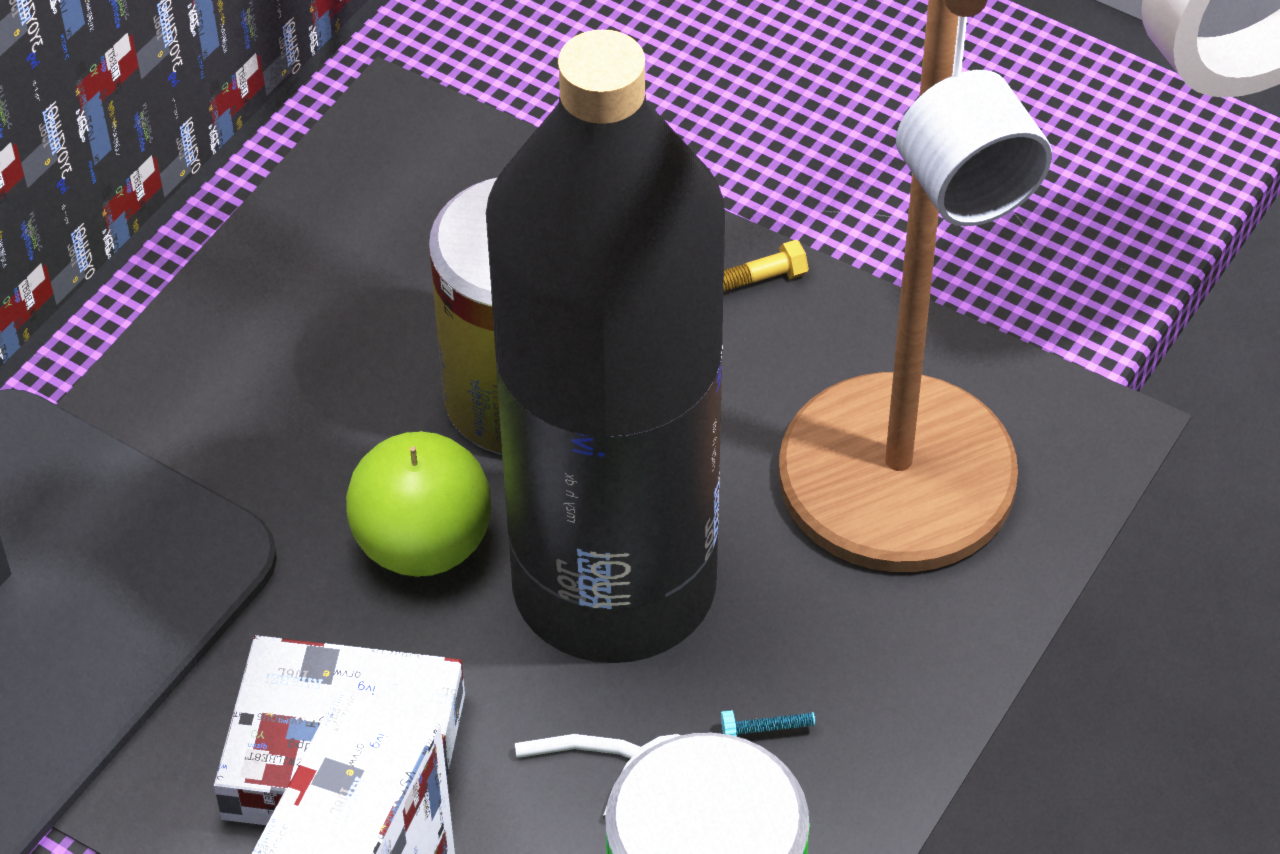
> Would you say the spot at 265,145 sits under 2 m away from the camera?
Yes
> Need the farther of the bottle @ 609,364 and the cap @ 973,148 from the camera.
bottle
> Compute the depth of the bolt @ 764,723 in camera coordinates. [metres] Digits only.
1.23
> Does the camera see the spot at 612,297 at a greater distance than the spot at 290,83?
No
